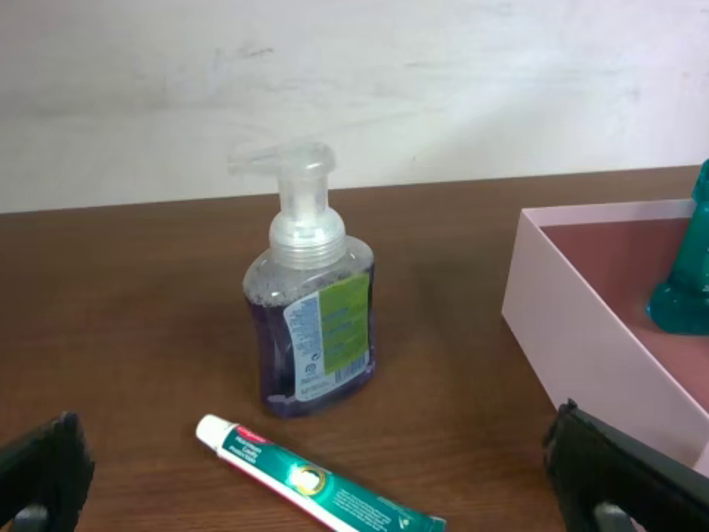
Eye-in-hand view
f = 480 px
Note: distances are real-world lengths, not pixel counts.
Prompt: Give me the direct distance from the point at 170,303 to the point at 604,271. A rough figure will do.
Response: Around 14 inches.

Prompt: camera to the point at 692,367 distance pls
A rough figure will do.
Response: It's roughly 13 inches from the lens.

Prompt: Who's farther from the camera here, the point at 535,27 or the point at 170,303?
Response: The point at 535,27 is farther.

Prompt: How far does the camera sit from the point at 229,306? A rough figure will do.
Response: It's roughly 16 inches from the lens.

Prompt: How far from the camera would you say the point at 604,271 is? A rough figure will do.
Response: Roughly 15 inches.

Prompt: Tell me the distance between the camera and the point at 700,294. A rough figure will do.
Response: It's about 14 inches away.

